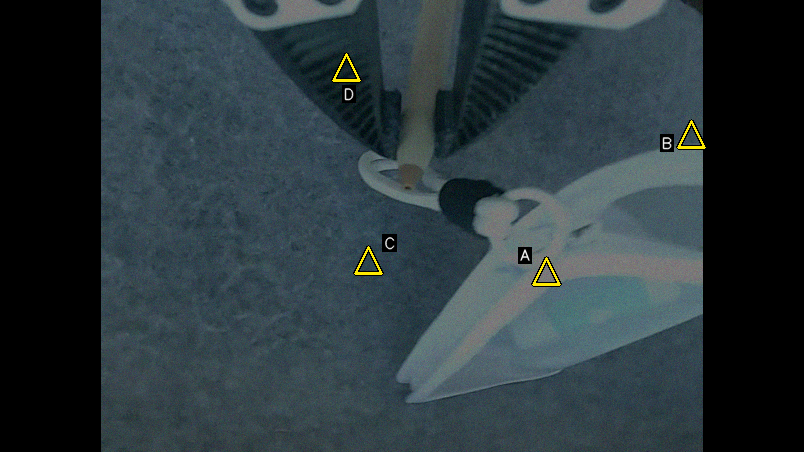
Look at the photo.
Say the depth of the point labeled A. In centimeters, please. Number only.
14.5

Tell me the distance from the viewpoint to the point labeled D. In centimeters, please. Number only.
9.3

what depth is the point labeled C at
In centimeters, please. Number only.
26.2

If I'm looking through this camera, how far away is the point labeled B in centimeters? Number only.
34.2

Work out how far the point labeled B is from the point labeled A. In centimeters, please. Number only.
28.7

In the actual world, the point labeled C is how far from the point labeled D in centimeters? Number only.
17.9

